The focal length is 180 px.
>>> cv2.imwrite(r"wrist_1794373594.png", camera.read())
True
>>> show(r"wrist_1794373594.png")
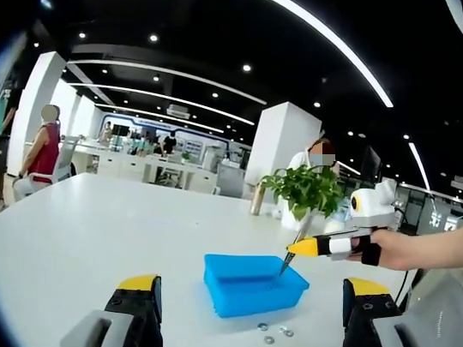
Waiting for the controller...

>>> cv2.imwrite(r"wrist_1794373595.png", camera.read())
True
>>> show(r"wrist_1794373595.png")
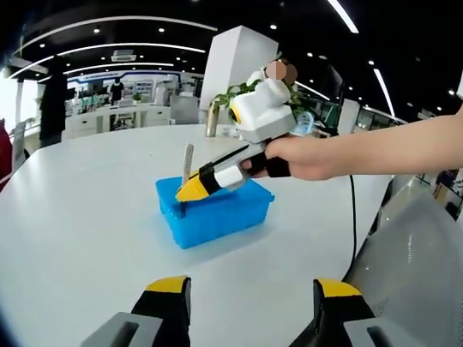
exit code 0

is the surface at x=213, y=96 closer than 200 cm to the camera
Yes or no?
No
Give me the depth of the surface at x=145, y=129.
94.7 cm
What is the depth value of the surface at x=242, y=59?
268.9 cm
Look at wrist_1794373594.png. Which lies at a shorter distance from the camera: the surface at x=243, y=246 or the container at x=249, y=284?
The container at x=249, y=284
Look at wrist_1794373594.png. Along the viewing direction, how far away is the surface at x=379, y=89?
141.9 cm
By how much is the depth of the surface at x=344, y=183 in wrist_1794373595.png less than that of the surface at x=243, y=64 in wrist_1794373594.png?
204.7 cm
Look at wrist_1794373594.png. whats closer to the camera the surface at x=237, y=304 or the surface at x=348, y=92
The surface at x=237, y=304
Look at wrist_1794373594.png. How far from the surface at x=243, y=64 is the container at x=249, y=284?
306.5 cm
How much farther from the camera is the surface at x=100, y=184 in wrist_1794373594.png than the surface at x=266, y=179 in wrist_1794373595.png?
25.0 cm
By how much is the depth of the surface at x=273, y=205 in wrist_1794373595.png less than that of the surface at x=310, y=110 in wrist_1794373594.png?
285.0 cm
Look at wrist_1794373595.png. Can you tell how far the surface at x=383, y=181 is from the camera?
70.0 cm
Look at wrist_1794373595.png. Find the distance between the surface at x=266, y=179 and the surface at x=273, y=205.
13.5 cm
